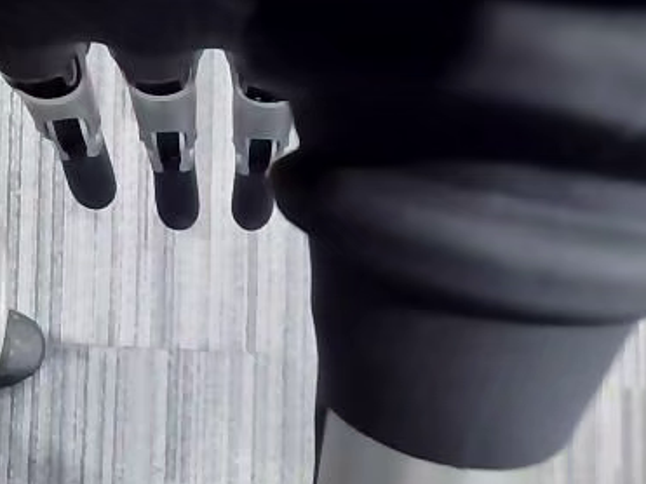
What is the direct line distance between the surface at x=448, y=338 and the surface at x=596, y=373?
23 millimetres
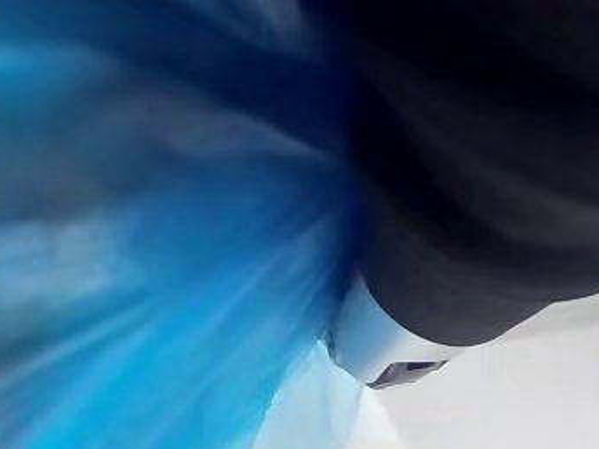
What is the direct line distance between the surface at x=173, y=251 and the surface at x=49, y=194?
17 millimetres
